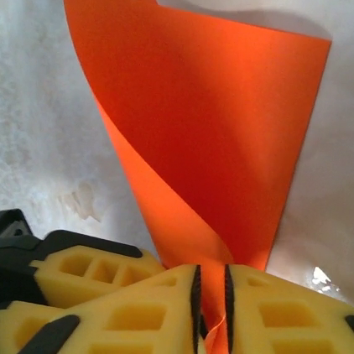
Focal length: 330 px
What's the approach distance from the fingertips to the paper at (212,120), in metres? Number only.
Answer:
0.034
